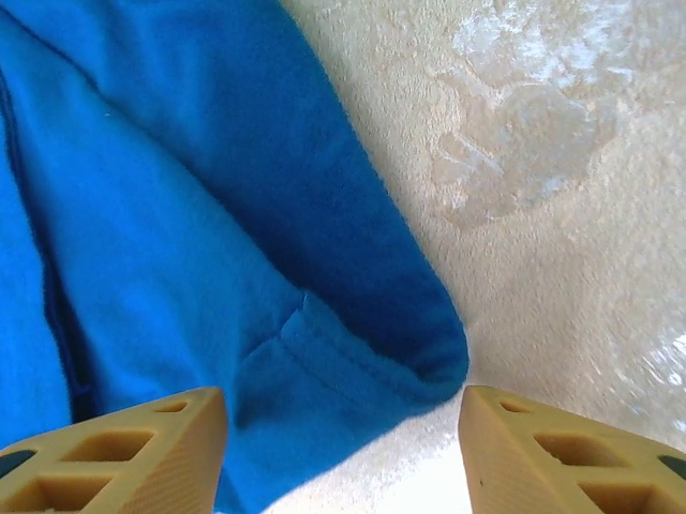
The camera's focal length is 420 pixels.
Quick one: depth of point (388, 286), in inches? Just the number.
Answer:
3.9
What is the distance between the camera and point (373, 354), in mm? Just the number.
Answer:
98
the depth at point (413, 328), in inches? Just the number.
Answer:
3.9
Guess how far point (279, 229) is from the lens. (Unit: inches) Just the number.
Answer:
4.1
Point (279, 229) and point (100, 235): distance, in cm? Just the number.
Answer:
5.9
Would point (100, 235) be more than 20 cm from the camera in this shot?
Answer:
No.
